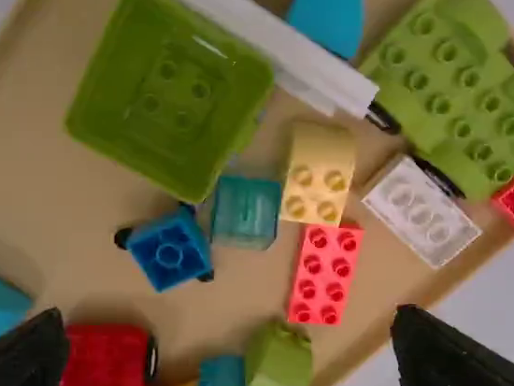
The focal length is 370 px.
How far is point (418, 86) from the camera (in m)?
0.16
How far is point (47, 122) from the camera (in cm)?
19.2
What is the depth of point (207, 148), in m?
0.16
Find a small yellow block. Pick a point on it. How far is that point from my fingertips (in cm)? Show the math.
Where the fingertips would meet: at (231, 326), depth ~ 9.5 cm
Small yellow block: at (320, 172), depth ~ 18.0 cm
Forward = object depth - fingertip depth = 18.0 - 9.5 = 8.5 cm
Right of the fingertips ~ 4.4 cm
Down from the fingertips ~ -4.5 cm
Distance = sqrt(forward**2 + right**2 + down**2) = sqrt(8.5**2 + 4.4**2 + (-4.5)**2) = 10.6 cm
